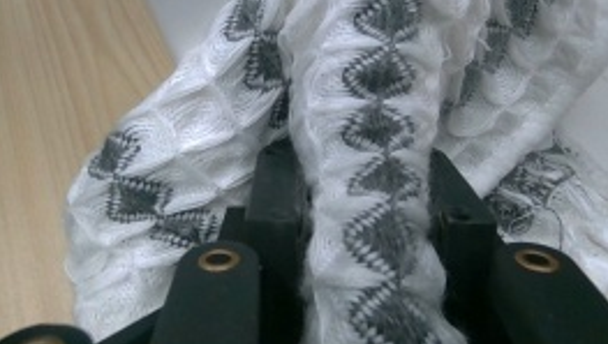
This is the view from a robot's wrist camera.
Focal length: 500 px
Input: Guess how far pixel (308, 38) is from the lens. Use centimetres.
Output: It's about 8.0 cm away.
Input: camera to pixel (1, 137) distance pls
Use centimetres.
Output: It's roughly 17.2 cm from the lens.
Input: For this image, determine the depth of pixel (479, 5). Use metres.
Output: That's 0.084 m.
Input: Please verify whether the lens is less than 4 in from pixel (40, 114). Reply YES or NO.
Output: NO
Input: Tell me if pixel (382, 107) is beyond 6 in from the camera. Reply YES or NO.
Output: NO
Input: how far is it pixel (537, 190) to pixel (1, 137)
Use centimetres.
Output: Somewhere around 16.8 cm.
